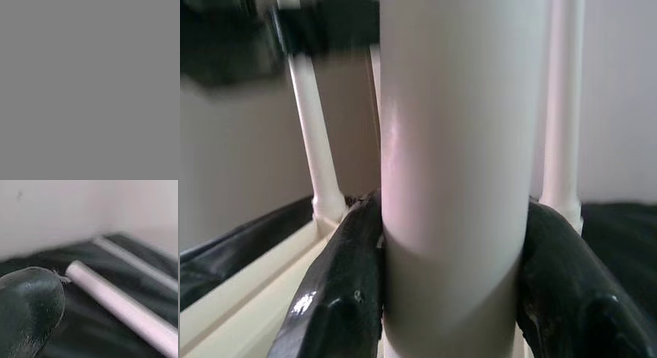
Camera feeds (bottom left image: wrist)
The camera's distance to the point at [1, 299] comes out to 7.5 cm.
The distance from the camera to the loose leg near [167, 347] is 56.9 cm.
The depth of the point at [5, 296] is 7.6 cm.
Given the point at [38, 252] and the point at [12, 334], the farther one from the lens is the point at [38, 252].
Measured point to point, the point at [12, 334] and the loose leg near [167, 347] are 53.3 cm apart.
